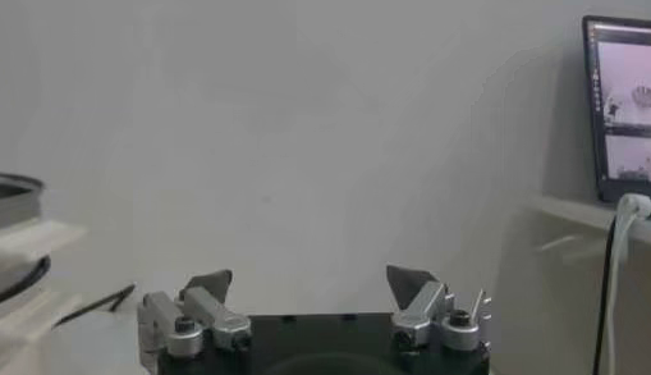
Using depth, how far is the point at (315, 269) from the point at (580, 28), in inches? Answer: 21.1 inches
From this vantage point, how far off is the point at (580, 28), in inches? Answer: 25.4 inches
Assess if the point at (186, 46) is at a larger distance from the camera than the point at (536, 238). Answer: no
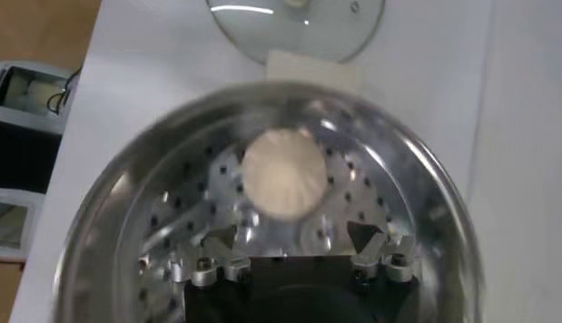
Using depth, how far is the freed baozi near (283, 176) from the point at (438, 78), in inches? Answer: 15.0 inches
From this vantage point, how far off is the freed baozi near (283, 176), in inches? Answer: 9.3 inches
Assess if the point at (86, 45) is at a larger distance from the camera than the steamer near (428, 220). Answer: yes
